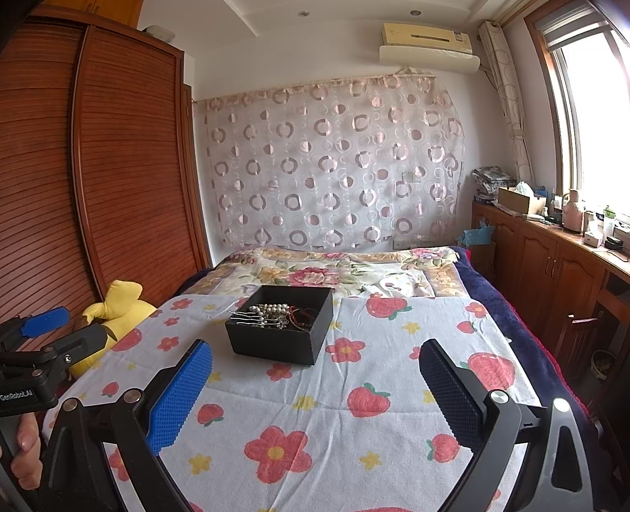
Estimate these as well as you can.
Seen from the camera, the spot at pixel (x=308, y=402) lies at a depth of 10 in.
The depth of the spot at pixel (x=407, y=137) is 74 in.
The range from the camera to the spot at pixel (x=323, y=313) is 14 in.
Measured point to point, the spot at pixel (x=308, y=402) and the spot at pixel (x=334, y=339) are 5 in apart.
The camera sees the spot at pixel (x=501, y=196) at a depth of 59 in.
The depth gap between the spot at pixel (x=334, y=339) and the farther spot at pixel (x=212, y=184) is 73 in.
Seen from the camera, the spot at pixel (x=519, y=322) lies at a depth of 27 in.
